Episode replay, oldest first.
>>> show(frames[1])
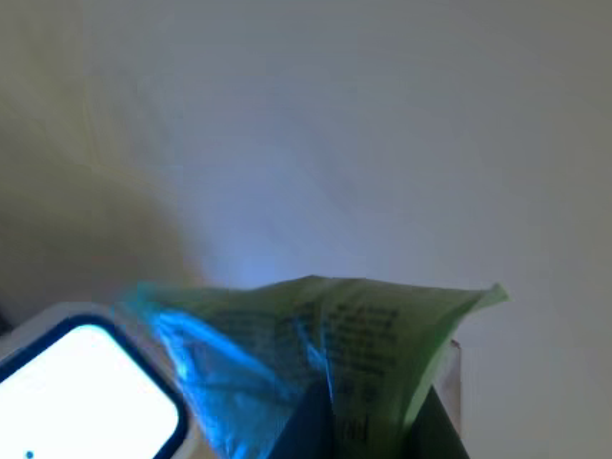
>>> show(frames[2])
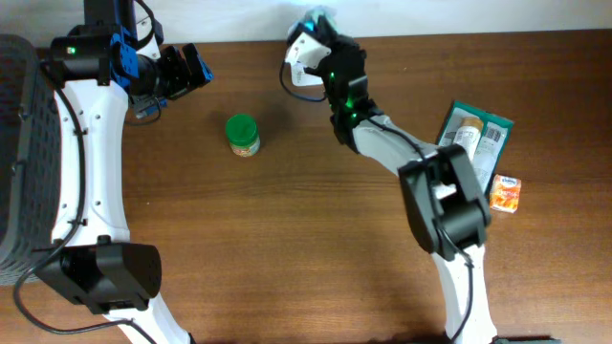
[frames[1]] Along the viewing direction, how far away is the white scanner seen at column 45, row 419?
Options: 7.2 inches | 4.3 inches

7.2 inches

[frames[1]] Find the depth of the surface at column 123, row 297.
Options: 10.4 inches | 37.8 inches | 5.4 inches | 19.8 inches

10.4 inches

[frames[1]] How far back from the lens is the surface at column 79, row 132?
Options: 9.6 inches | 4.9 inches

9.6 inches

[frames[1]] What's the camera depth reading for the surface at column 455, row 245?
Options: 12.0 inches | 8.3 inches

8.3 inches

